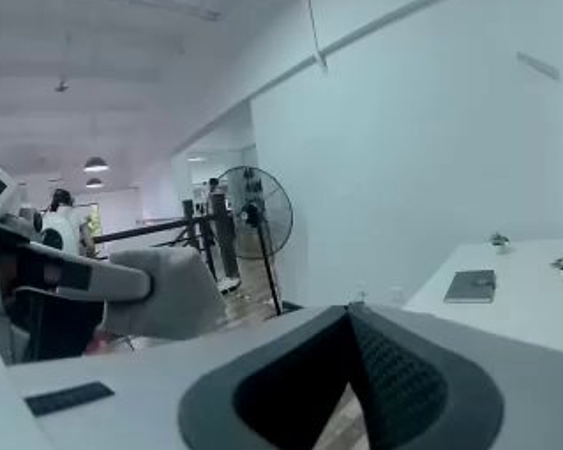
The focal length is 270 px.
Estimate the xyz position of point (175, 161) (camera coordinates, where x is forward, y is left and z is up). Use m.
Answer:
(4.565, 1.860, 1.043)

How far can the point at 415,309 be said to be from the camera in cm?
74.0

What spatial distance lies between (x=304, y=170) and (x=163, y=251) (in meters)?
1.94

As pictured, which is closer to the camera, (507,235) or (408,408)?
(408,408)

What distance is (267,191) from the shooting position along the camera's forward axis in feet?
8.39

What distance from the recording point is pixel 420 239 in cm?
144.1

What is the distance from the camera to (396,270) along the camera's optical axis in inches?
64.11

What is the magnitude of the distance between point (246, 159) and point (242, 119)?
0.74 metres

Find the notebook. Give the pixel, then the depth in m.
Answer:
(470,286), 0.737 m

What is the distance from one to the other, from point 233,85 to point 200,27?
144.5cm

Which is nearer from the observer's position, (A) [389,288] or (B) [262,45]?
(A) [389,288]

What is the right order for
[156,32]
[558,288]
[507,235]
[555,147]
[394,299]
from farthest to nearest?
[156,32] > [394,299] > [507,235] > [555,147] > [558,288]

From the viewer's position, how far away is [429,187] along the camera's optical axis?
1332 millimetres

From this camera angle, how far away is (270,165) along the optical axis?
2.44 meters

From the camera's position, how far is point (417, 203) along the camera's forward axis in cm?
141.6

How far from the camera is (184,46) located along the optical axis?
3.55 metres

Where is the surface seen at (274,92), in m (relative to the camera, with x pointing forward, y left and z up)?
(2.223, 0.098, 1.169)

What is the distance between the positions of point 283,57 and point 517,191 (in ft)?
6.53
